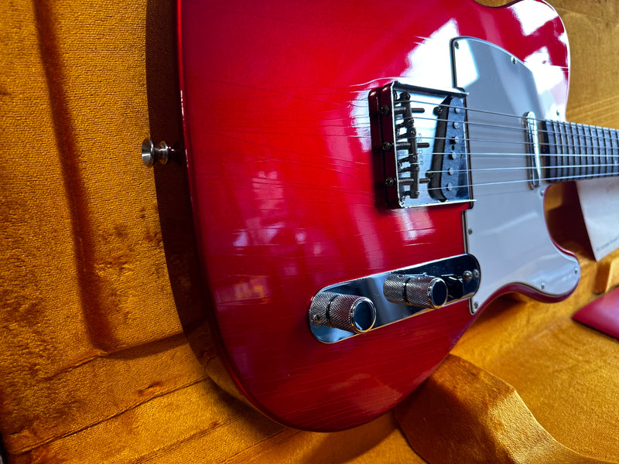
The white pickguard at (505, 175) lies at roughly 419 mm from the camera.
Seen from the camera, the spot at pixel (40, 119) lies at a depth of 311 mm.
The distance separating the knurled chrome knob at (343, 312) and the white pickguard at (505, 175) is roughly 177 mm.
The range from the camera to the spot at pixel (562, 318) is 572 mm.
